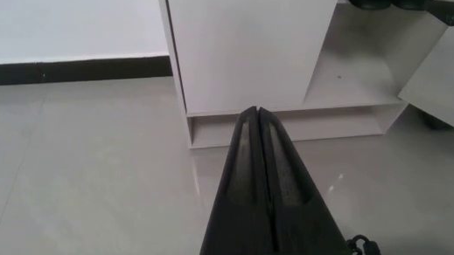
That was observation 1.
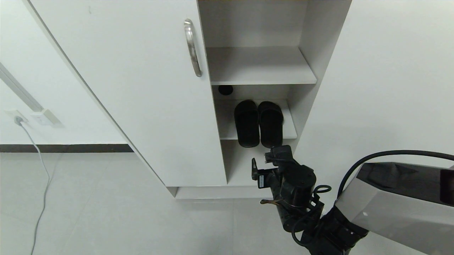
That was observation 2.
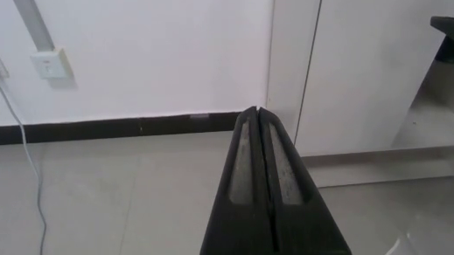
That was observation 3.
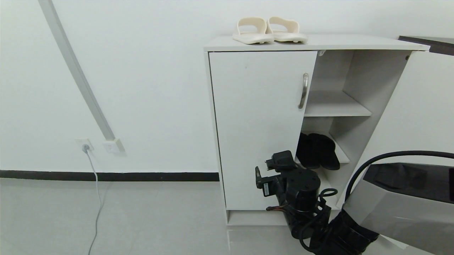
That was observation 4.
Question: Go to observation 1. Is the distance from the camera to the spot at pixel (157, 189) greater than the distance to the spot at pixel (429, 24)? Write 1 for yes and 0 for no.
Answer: 1

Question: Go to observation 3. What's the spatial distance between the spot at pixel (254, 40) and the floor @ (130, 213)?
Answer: Around 49.0 centimetres

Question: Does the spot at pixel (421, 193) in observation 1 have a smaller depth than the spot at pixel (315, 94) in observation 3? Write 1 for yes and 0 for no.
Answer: 0

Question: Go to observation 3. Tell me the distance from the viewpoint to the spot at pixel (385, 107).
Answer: Around 53.8 centimetres

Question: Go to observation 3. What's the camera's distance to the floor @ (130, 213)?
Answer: Around 64.0 centimetres

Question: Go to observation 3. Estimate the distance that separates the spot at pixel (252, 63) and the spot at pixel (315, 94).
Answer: Around 25.1 centimetres

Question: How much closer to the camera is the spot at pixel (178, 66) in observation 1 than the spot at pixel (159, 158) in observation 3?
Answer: 31.2 centimetres

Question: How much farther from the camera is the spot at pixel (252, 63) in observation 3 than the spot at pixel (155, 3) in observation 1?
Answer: 11.4 centimetres

